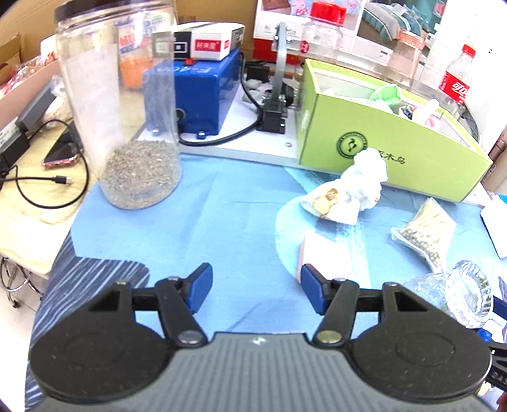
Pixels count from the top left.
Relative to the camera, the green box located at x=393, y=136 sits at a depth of 21 centimetres.
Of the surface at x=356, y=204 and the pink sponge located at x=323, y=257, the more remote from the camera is the surface at x=356, y=204.
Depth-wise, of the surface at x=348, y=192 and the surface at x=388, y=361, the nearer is the surface at x=388, y=361.
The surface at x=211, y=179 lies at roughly 25 centimetres from the camera.
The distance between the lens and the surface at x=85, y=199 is 21 centimetres.
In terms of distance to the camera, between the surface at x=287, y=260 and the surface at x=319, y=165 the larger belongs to the surface at x=319, y=165.
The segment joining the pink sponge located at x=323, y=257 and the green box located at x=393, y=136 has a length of 15 centimetres.
